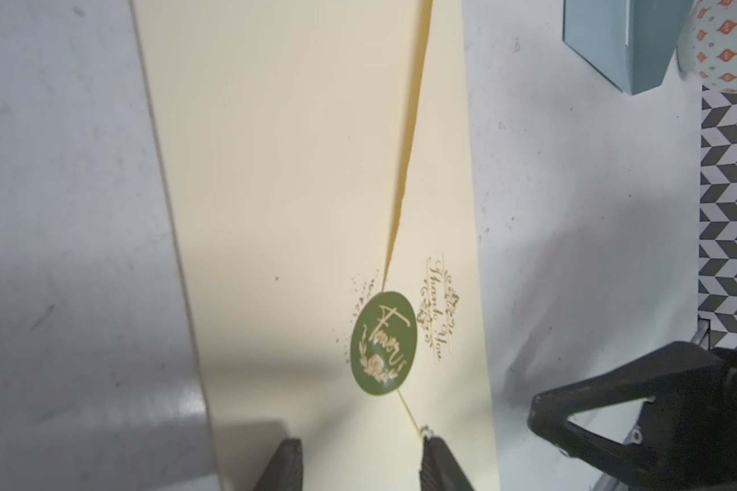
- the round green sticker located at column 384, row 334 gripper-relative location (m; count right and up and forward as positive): (0.013, 0.005, 0.033)
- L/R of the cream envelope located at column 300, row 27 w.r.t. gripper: left
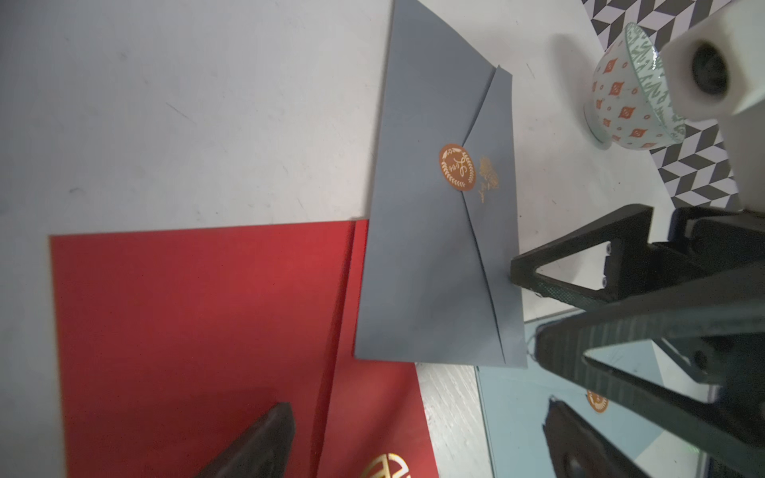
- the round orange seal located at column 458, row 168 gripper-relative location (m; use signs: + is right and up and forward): (0.035, 0.057, 0.118)
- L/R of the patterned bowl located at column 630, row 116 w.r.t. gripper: right
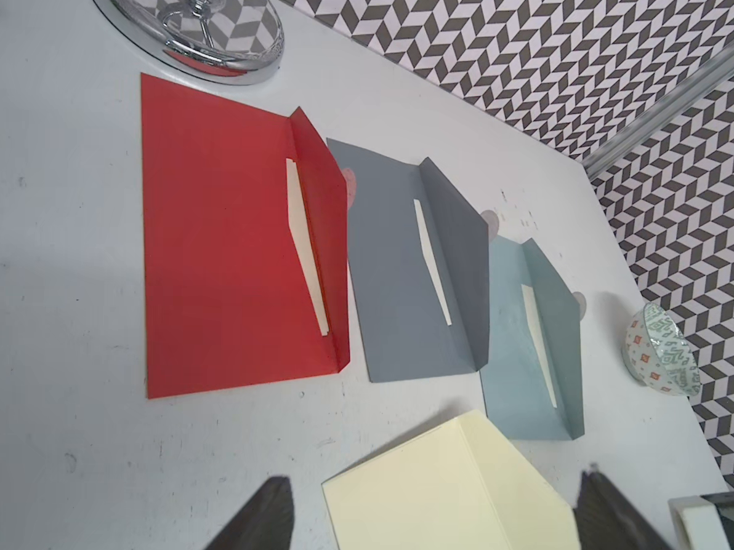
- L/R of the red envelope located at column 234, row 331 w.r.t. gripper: left
